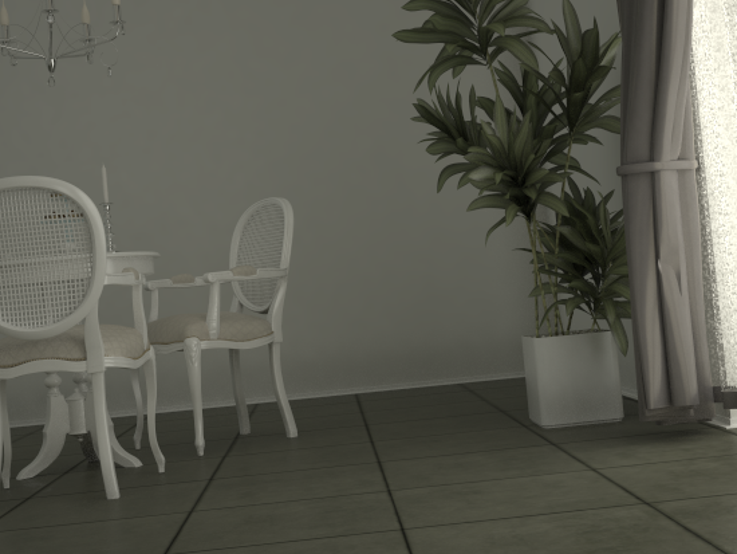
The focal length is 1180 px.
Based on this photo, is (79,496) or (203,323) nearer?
(79,496)

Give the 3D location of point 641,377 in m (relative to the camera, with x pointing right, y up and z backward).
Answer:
(0.92, -0.34, -3.98)

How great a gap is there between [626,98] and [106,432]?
2.06 m

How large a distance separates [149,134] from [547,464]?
4.11 m

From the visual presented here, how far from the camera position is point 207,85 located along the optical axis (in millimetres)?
7108

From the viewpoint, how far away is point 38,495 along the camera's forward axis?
4137 mm

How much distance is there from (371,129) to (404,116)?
21 cm

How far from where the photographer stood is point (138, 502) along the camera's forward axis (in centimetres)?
378

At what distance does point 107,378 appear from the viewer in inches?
278

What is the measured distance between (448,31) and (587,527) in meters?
2.33

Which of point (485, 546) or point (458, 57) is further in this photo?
point (458, 57)

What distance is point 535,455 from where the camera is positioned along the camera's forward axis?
13.0ft

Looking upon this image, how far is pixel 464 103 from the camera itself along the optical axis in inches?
282

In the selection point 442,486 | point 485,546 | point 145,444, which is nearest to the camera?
point 485,546

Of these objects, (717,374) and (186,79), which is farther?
(186,79)

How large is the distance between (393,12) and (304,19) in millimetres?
539

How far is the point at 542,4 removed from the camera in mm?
6703

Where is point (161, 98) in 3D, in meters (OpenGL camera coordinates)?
(-1.24, 1.07, -7.09)

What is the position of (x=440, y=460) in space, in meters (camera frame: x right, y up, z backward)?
(0.24, -0.62, -4.04)

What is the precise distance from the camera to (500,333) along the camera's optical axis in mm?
7150

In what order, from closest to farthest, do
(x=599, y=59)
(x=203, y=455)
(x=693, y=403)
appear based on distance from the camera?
1. (x=693, y=403)
2. (x=599, y=59)
3. (x=203, y=455)

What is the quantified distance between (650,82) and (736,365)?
97 cm

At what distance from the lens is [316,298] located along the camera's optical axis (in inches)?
280
